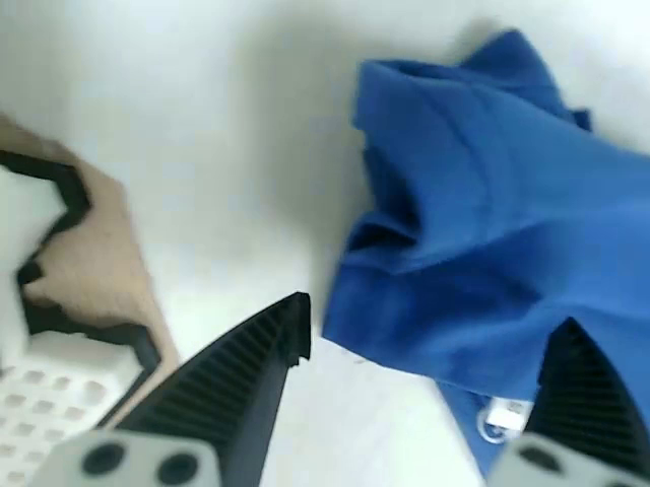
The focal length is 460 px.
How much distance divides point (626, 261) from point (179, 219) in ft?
0.44

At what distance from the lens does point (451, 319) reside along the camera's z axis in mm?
140

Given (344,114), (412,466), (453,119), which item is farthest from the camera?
(412,466)

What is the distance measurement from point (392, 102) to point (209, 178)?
63mm

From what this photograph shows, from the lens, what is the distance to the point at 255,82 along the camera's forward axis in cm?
12.5

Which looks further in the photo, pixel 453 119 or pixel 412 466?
pixel 412 466

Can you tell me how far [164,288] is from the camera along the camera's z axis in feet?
0.47

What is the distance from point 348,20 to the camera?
0.398 ft

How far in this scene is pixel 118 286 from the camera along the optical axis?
14.5 centimetres

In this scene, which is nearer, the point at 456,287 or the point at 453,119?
the point at 453,119

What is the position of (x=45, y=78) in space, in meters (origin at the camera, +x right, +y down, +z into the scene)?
(-0.079, -0.045, 0.125)

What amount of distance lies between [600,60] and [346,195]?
3.03 inches

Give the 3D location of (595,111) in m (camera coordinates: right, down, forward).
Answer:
(0.072, -0.037, 0.127)

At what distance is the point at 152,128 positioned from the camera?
129 mm

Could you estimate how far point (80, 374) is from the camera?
0.13m

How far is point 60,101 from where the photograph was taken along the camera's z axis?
127 millimetres

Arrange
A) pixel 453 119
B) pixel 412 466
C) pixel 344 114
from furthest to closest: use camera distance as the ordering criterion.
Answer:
pixel 412 466 > pixel 344 114 > pixel 453 119

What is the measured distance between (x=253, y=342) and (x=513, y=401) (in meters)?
0.09

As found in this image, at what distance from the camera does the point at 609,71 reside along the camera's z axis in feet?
0.41

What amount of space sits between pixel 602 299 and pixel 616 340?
0.02m

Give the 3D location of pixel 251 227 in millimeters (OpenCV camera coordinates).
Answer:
(-25, -5, 137)

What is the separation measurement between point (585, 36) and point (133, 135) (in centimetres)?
12.5

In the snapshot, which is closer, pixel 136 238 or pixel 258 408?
pixel 258 408
